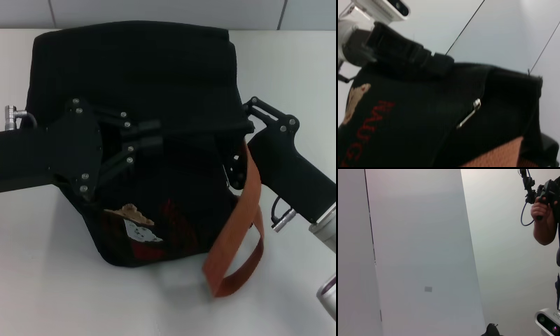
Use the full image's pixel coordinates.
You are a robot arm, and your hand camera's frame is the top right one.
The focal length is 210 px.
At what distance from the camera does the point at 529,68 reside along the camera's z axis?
0.678 meters

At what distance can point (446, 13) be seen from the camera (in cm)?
84.0

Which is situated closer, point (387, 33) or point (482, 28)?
point (387, 33)

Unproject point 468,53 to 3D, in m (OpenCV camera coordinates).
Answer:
(0.065, -0.121, 0.820)

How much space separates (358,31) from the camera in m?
0.219

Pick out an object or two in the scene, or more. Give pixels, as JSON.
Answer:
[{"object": "bag", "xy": [425, 121]}]

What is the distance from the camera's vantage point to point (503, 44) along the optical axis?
0.759m

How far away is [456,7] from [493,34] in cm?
19.2

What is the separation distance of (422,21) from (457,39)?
16.7 cm

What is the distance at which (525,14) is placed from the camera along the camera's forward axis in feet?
2.551

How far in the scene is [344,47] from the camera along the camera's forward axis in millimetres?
228

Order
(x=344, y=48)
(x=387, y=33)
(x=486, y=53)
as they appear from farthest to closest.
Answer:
(x=486, y=53) > (x=344, y=48) > (x=387, y=33)

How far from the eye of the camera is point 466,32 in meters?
0.866

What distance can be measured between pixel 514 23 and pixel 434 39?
30.9cm

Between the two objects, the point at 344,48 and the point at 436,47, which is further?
the point at 436,47

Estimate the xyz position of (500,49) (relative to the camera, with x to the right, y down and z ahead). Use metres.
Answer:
(0.178, -0.126, 0.758)

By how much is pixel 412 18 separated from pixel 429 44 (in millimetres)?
120

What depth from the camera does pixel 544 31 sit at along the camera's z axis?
0.716 m
